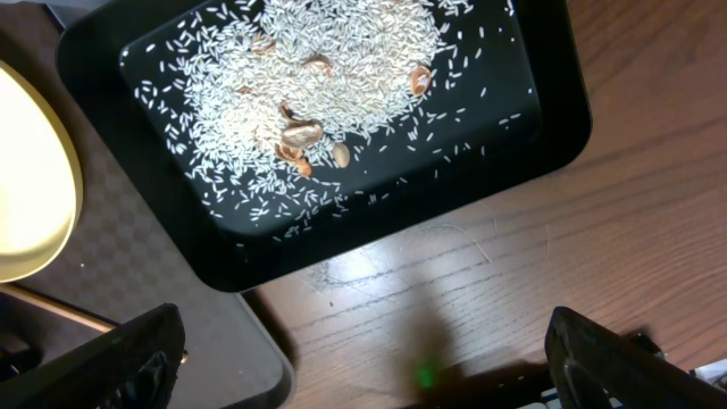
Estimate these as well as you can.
**Question:** What's the distance between pixel [236, 341] and pixel [406, 275], in centimeters?
**Answer:** 16.1 cm

**Question:** Does pixel [94, 318] sit beyond the 60 cm mark from the camera?
**Answer:** No

**Question:** Which is nearer in depth, pixel [236, 341] or pixel [235, 124]?
**Answer:** Pixel [235, 124]

**Question:** Camera distance of pixel [406, 275], in centimeters?
**Answer:** 30.1 cm

**Question:** Measure pixel [235, 124] to pixel [202, 217], straight line. Use centimeters.
**Answer:** 7.6 cm

**Question:** What distance is there between pixel [44, 233] and pixel [77, 182], in centimeters?
**Answer:** 6.6 cm

**Question:** From the camera, how far is pixel [77, 182], in centimeters?
**Answer:** 26.0 cm

